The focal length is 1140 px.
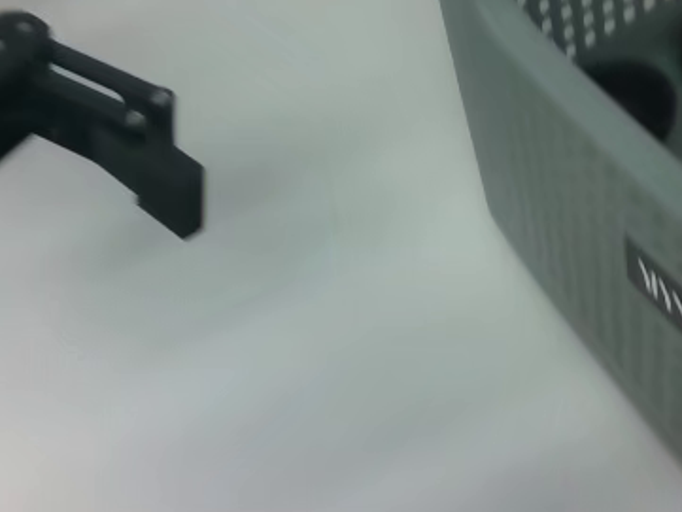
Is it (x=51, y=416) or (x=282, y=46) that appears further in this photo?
(x=282, y=46)

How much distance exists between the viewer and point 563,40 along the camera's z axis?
476 mm

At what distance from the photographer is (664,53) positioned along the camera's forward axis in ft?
1.611

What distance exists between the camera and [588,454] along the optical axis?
1.285 feet

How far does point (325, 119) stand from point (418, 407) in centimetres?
15.8

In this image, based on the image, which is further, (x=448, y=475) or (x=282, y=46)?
(x=282, y=46)

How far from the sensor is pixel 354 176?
1.616 ft

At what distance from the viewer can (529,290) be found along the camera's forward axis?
43.6 centimetres

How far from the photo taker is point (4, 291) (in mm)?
500

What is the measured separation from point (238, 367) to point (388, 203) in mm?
95

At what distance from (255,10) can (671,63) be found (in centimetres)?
20.8

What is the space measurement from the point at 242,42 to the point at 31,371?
19.5cm

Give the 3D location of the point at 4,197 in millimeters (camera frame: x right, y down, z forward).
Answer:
(-157, -27, 536)

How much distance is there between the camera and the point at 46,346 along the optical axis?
475 mm

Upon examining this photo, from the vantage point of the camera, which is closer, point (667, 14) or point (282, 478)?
point (282, 478)

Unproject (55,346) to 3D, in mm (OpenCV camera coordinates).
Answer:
(-118, 37, 474)

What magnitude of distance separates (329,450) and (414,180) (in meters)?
0.128

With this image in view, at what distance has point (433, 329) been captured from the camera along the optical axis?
436 millimetres

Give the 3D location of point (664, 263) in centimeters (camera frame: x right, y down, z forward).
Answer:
(7.9, 0.2, 28.3)

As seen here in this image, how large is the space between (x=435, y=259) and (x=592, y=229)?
0.460 ft

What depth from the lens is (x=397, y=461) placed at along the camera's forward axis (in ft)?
1.333
